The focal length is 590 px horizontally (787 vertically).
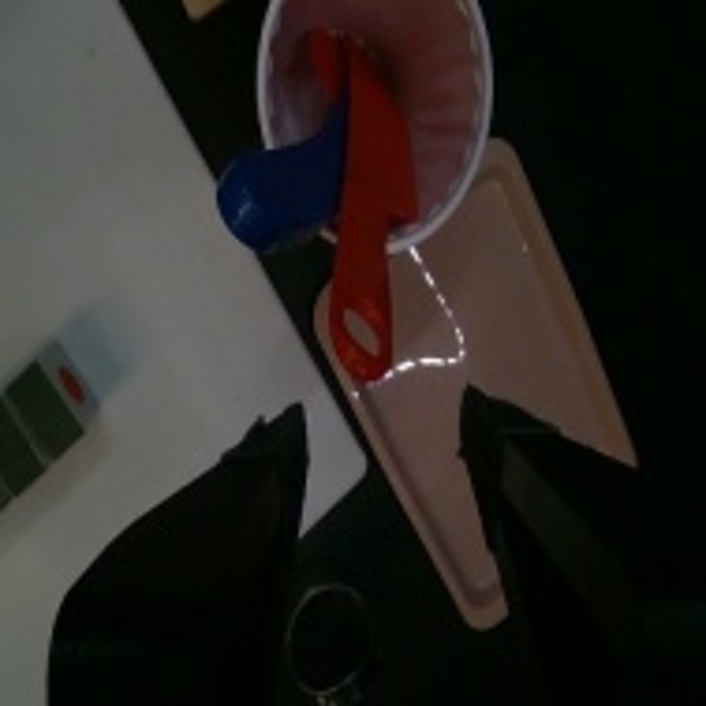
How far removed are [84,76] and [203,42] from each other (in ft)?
0.211

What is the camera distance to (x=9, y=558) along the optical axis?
337mm

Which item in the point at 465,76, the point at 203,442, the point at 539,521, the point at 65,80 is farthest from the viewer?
the point at 203,442

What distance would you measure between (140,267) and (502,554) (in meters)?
0.267

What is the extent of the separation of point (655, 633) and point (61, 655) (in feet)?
0.236

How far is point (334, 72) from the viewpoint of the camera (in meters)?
0.259

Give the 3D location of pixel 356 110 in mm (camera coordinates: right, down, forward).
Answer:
(2, -77, 249)

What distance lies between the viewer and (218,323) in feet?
1.126

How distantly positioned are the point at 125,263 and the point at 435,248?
0.603 feet

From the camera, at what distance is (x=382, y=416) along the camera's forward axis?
1.235 ft

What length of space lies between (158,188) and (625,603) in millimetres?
305

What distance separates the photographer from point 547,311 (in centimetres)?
38.8

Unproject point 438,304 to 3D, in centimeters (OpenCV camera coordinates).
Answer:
(5.5, -2.3, 37.3)

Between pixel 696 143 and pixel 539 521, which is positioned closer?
pixel 539 521

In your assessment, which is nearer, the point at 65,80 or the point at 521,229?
the point at 65,80

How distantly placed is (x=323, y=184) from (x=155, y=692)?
0.170 m

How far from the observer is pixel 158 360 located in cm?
34.0

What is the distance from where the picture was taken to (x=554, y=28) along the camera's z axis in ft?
1.182

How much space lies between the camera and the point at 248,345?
1.144 feet

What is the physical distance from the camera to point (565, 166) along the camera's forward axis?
1.232 feet

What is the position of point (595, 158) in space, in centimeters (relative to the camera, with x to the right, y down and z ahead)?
(15.8, -9.5, 37.9)

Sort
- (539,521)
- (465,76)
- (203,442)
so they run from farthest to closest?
(203,442)
(465,76)
(539,521)

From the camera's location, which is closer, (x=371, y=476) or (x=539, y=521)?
(x=539, y=521)
